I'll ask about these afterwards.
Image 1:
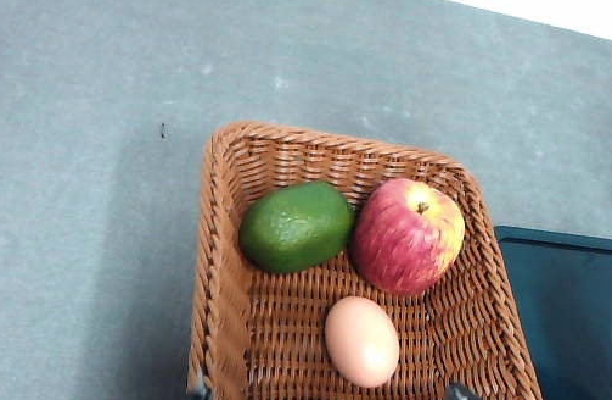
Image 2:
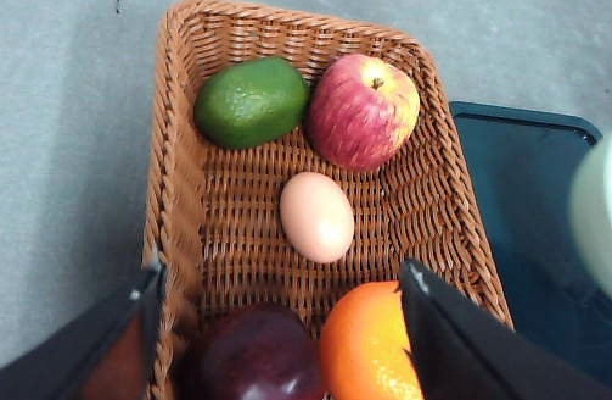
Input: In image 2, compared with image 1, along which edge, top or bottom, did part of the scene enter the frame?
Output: bottom
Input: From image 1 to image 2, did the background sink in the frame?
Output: no
